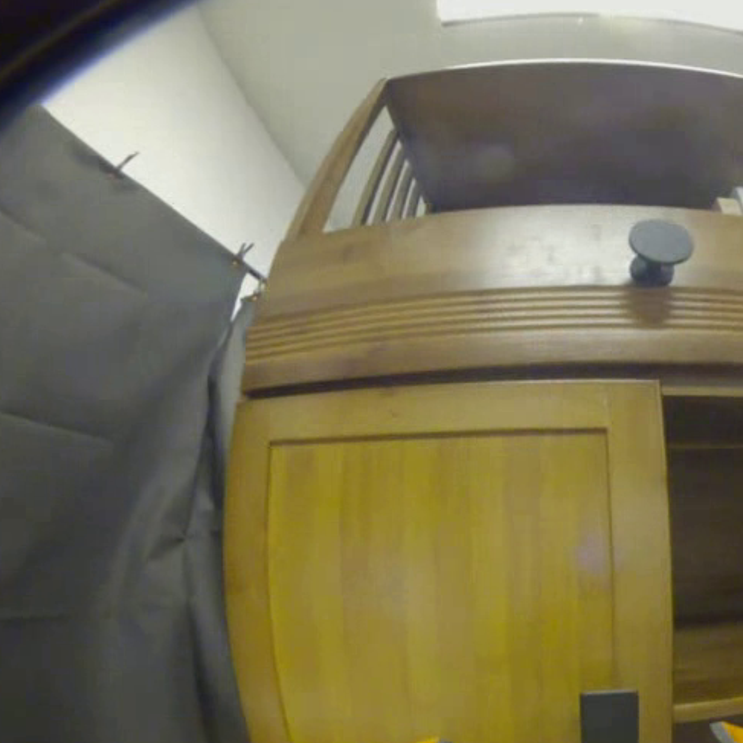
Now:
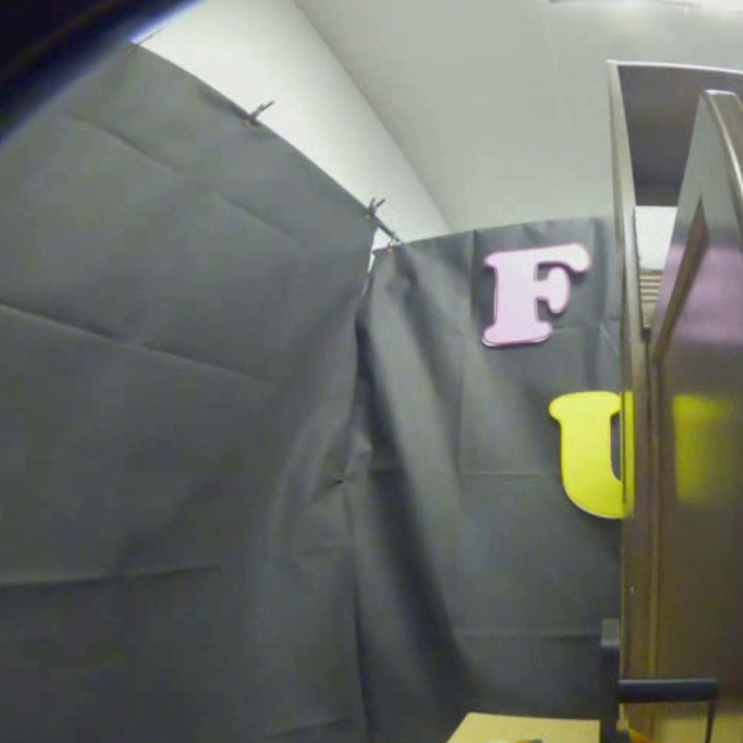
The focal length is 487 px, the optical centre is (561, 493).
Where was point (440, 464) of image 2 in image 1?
hidden
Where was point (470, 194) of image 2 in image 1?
hidden
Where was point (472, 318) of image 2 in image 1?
hidden
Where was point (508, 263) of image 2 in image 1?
hidden
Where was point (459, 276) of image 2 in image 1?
hidden
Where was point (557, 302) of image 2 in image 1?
hidden
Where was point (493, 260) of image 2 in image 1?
hidden
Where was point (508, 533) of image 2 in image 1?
hidden
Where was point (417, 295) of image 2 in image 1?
hidden
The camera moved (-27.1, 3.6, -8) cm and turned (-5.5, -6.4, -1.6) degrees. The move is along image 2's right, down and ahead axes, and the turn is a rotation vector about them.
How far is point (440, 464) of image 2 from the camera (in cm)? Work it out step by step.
Match in image 1: hidden, so can't triangulate
Depth by eye ≈ 116.6 cm
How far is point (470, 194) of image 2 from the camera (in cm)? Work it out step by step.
Match in image 1: hidden, so can't triangulate
Depth by eye ≈ 238.9 cm
